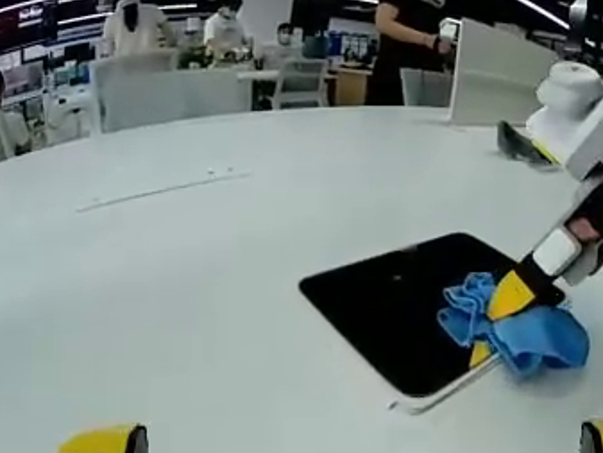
Which has more distance from the camera: the white table at (165, 296) or the crumpled blue cleaning cloth at (521, 323)? Answer in a sentence.
Comparing the white table at (165, 296) and the crumpled blue cleaning cloth at (521, 323), the more distant object is the white table.

How far does the spot at pixel (161, 452) lie from the point of view of this shot? [cm] Roughly is fine. Answer in a sentence.
The distance from the camera to the spot at pixel (161, 452) is 19 cm.

How much is the distance from the crumpled blue cleaning cloth at (521, 323) to the white table at (165, 296)? [cm] Roughly is fine. Answer in a sentence.
A string stretched from the crumpled blue cleaning cloth at (521, 323) to the white table at (165, 296) would measure 31 cm.

